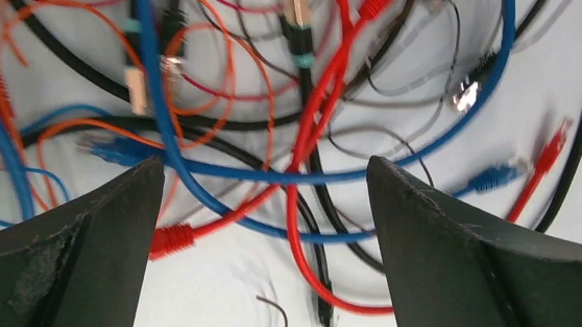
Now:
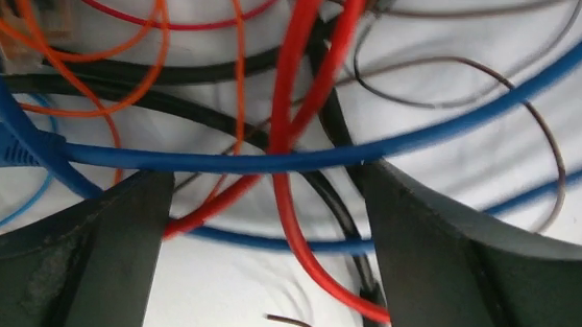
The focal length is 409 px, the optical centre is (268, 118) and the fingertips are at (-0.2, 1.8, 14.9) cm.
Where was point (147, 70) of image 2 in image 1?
[216, 122]
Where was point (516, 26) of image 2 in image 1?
[411, 114]
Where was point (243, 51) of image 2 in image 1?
[272, 115]
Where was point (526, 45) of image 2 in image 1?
[416, 125]
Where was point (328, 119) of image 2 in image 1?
[311, 158]
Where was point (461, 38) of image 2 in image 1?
[384, 118]
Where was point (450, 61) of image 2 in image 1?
[377, 130]
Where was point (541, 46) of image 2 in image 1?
[425, 126]
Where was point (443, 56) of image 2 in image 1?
[374, 128]
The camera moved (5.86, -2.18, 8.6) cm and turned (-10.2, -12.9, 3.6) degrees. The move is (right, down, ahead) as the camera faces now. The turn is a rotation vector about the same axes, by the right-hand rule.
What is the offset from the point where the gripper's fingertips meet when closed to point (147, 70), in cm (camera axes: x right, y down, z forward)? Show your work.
In image 1: (216, 122)
Lens distortion: small
Without the rotation = (216, 122) rotated by (10.2, 12.9, -3.6) degrees = (307, 49)
Parallax in x = 307 - 147 = 160 px
Pixels from centre = 307 - 268 = 39 px
Depth = (focal length * move right - pixels from centre * move ahead) / parallax = (409 * 5.86 - 39 * 8.6) / 160 = (2396.74 - 335.4) / 160 = 2061.34 / 160 = 12.9 cm
Right of the camera = (x - centre x) * depth / focal length = (147 - 268) * 12.9 / 409 = -3.8 cm
Down from the camera = (y - centre y) * depth / focal length = (70 - 118) * 12.9 / 409 = -1.5 cm
From the fingertips = (right, down, depth) - fingertips = (-3.8, -1.5, 12.9) - (-0.2, 1.8, 14.9) = (-3.6, -3.3, -2.0) cm
Would the fingertips close on that exact spot? no
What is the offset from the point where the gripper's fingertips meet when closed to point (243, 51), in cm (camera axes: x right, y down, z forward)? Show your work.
In image 1: (272, 115)
Lens distortion: small
Without the rotation = (272, 115) rotated by (10.2, 12.9, -3.6) degrees = (364, 37)
Parallax in x = 364 - 243 = 121 px
Pixels from centre = 364 - 268 = 96 px
Depth = (focal length * move right - pixels from centre * move ahead) / parallax = (409 * 5.86 - 96 * 8.6) / 121 = (2396.74 - 825.6) / 121 = 1571.14 / 121 = 13.0 cm
Right of the camera = (x - centre x) * depth / focal length = (243 - 268) * 13.0 / 409 = -0.8 cm
Down from the camera = (y - centre y) * depth / focal length = (51 - 118) * 13.0 / 409 = -2.1 cm
From the fingertips = (right, down, depth) - fingertips = (-0.8, -2.1, 13.0) - (-0.2, 1.8, 14.9) = (-0.6, -3.9, -1.9) cm
Would the fingertips close on that exact spot? no
